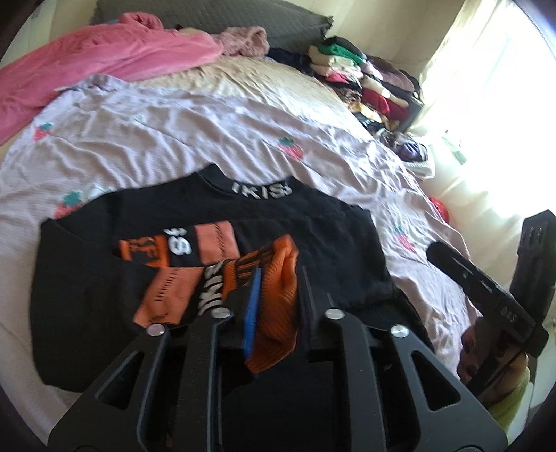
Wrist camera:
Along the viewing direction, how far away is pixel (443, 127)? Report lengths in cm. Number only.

126.6

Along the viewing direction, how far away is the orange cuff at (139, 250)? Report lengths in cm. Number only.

17.3

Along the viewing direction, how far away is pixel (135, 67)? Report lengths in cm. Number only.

43.9

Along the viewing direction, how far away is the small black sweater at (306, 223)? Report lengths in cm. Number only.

28.8

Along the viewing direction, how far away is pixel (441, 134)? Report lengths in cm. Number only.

131.8

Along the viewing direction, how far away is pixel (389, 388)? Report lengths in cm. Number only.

4.6

